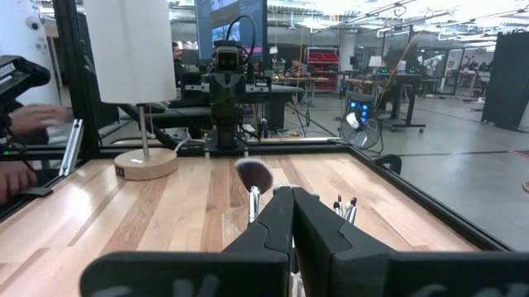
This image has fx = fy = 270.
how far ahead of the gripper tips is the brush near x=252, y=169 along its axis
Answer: I'd say 216 mm.
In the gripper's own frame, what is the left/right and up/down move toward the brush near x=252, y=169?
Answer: Move 28 mm left and 88 mm down.
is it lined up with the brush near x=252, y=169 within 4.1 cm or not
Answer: no
